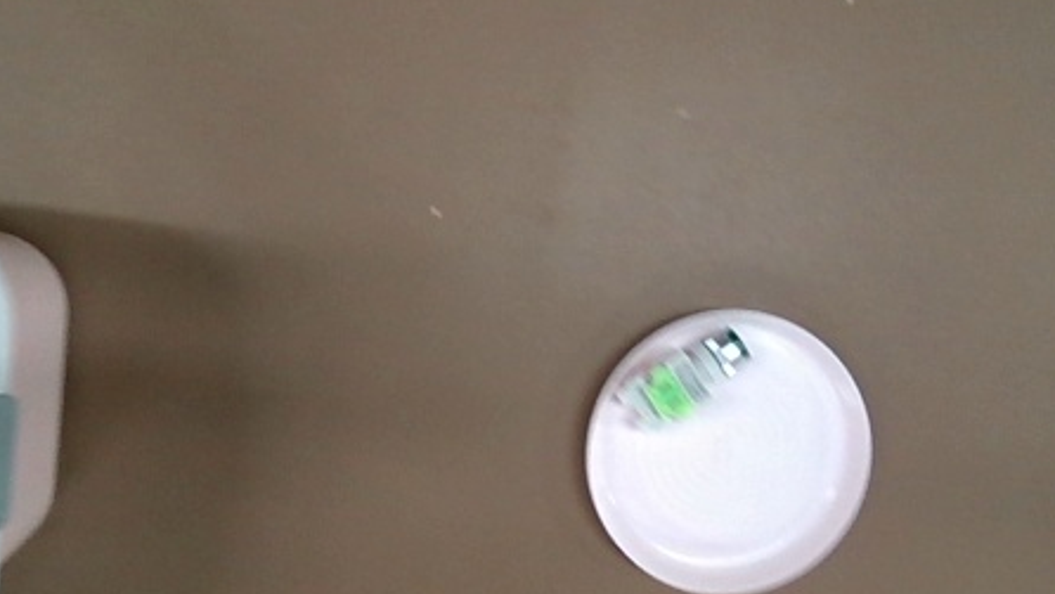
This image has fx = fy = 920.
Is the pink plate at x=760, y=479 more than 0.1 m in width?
yes
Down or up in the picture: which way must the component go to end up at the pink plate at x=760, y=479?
down
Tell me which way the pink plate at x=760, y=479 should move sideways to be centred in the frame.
left
